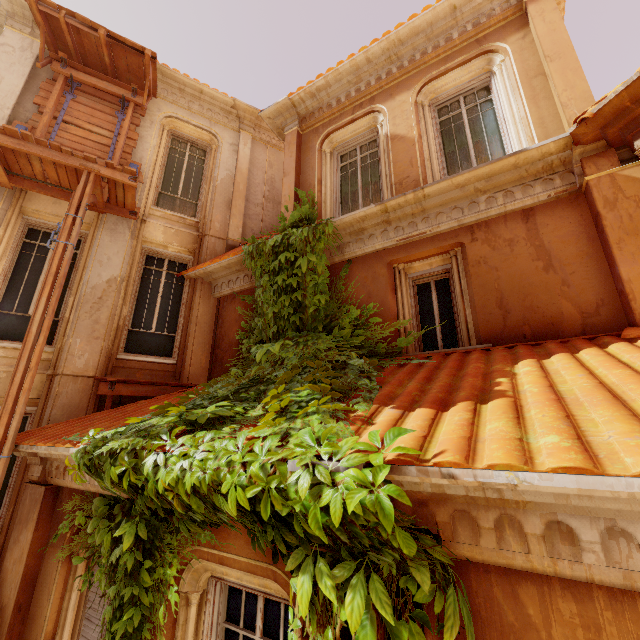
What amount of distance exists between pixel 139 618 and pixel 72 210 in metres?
6.00

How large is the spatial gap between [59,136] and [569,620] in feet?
35.4

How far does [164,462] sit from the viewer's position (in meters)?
2.74

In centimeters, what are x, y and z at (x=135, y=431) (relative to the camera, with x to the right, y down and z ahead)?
(-191, 115, 331)

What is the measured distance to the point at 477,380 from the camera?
3049mm

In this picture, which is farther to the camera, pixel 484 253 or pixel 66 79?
pixel 66 79

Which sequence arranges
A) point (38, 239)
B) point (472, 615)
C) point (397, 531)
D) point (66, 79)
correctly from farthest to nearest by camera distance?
point (66, 79) > point (38, 239) > point (472, 615) > point (397, 531)

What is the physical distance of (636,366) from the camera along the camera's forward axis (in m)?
2.63

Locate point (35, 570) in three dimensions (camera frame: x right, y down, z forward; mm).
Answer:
(-3904, 3437, 4391)

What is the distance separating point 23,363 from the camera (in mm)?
4684

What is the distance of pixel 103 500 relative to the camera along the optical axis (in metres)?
3.98

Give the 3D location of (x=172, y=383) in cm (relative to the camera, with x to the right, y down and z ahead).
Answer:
(-310, 133, 672)

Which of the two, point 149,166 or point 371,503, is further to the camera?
point 149,166

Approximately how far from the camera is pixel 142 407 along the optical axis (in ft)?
17.6

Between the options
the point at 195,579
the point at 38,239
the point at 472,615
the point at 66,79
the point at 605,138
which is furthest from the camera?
the point at 66,79

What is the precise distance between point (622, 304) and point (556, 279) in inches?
29.0

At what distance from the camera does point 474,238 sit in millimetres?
5031

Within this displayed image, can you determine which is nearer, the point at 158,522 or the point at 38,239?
the point at 158,522

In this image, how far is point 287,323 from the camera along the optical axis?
6125mm

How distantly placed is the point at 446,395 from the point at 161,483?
2526 mm

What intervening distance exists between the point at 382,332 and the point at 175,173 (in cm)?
756

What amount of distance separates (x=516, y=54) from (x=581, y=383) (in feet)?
19.9

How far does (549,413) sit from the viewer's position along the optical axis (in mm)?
2006
